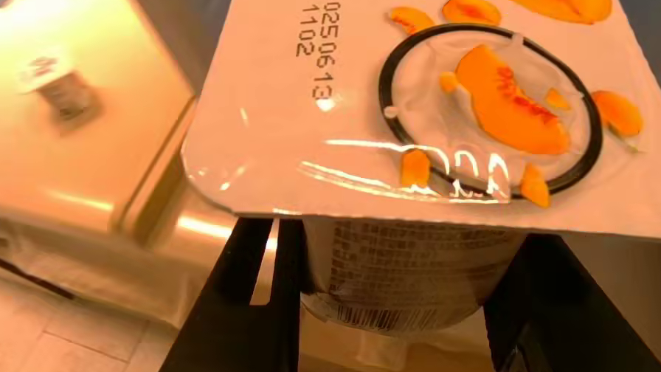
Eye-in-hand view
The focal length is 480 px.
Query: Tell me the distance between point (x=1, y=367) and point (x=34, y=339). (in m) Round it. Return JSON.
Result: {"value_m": 0.12}
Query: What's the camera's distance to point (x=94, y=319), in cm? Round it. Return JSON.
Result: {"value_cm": 149}
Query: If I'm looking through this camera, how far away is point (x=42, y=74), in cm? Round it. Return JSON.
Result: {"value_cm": 56}
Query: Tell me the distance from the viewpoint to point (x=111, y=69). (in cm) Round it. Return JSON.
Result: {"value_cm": 63}
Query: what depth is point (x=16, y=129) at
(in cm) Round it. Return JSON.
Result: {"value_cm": 61}
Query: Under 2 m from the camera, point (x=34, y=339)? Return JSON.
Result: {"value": true}
